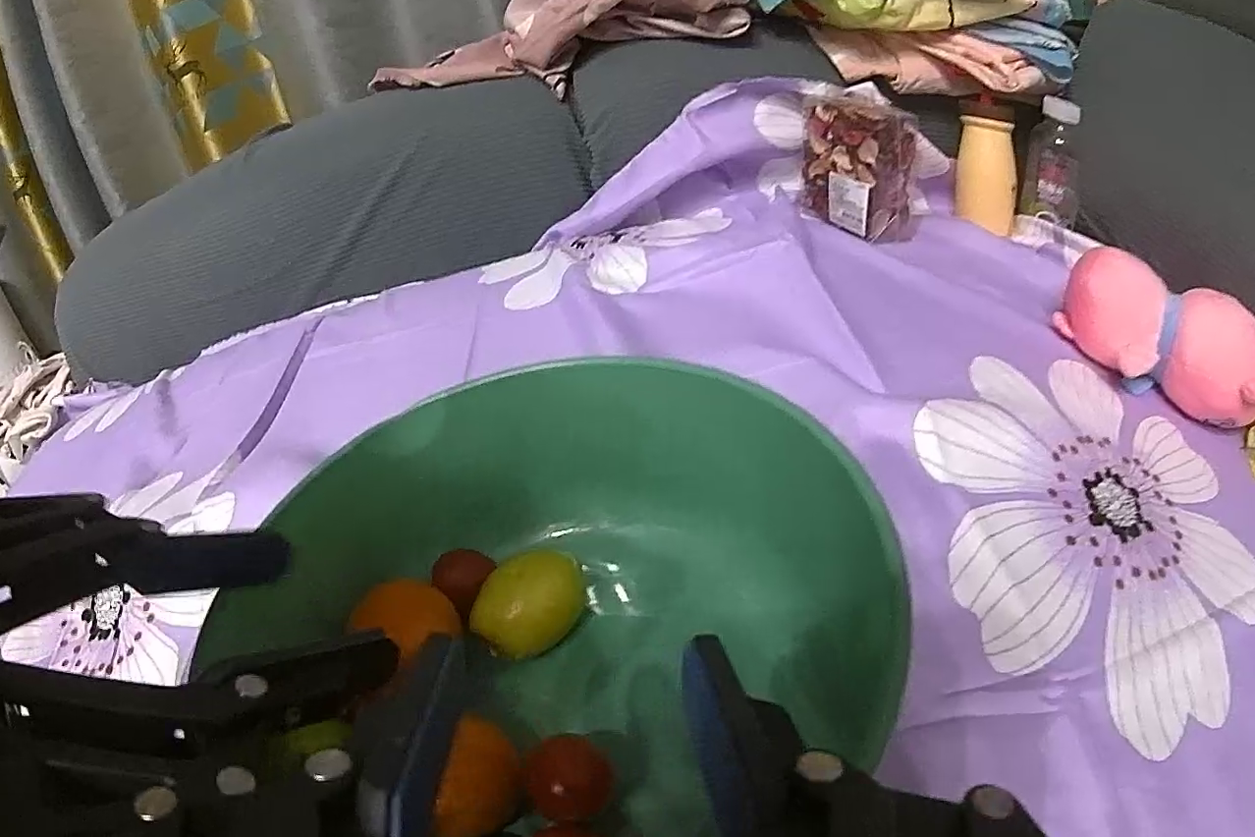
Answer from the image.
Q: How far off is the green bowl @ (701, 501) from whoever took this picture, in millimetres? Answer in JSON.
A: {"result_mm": 219}
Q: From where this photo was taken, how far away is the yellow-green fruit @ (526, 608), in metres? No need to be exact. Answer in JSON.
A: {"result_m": 0.21}
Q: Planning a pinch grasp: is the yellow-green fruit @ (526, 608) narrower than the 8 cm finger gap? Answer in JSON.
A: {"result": true}
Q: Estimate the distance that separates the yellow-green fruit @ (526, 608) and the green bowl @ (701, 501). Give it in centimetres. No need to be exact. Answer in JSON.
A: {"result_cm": 7}
